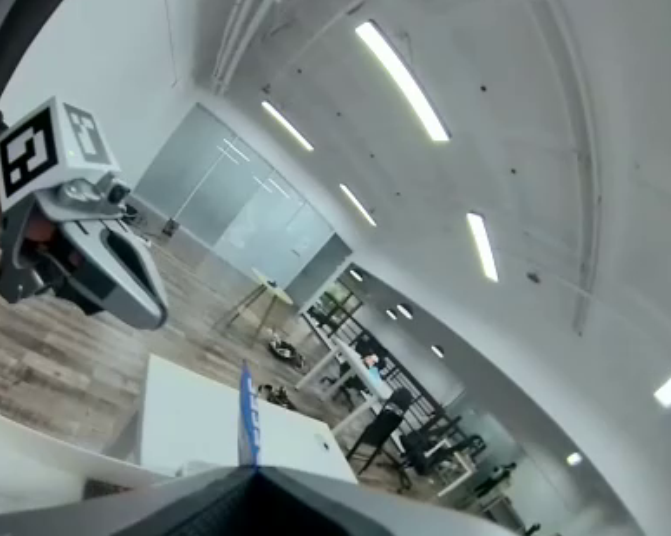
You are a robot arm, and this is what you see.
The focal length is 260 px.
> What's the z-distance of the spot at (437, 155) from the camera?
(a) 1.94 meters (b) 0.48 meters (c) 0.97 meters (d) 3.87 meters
d
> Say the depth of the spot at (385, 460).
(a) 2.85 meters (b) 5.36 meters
a
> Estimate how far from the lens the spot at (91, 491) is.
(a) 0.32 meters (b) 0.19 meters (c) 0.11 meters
c
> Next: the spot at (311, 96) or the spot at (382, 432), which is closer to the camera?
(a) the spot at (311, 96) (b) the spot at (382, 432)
b
